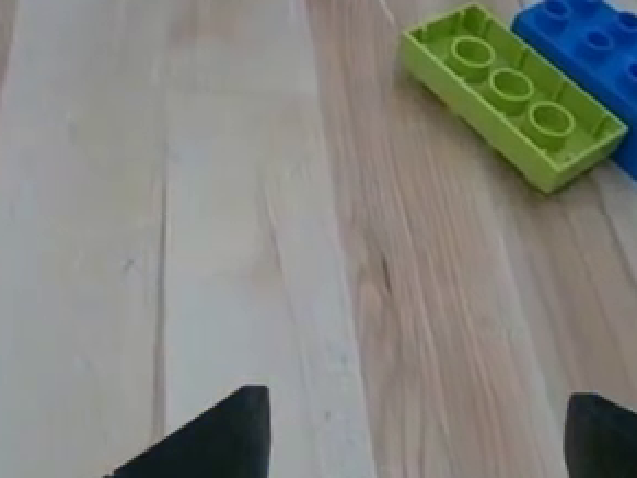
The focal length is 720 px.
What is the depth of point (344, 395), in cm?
16.0
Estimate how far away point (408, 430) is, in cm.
15.7
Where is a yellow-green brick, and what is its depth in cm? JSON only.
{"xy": [539, 119], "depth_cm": 20.4}
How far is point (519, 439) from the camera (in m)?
0.160
